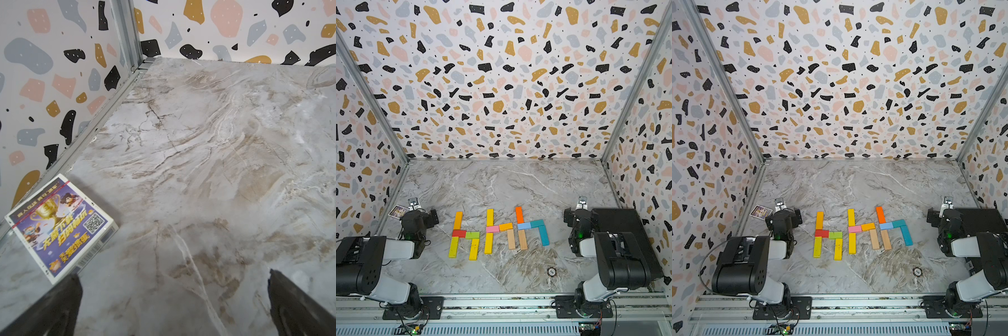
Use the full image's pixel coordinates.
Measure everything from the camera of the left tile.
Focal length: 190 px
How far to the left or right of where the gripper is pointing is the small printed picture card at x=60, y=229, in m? left 0.100 metres
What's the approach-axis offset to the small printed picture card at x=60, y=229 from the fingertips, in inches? 2.6 inches
